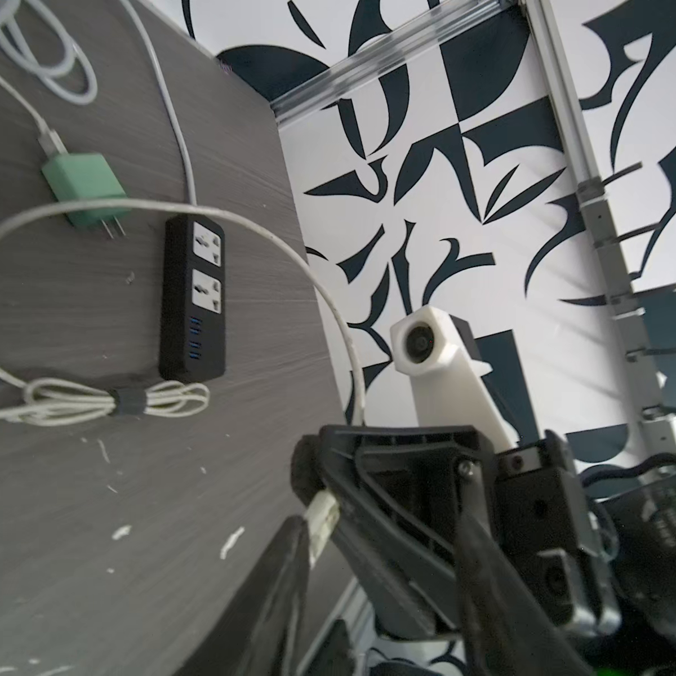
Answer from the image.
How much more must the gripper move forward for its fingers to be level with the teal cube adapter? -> about 24.2cm
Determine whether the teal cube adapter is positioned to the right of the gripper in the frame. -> no
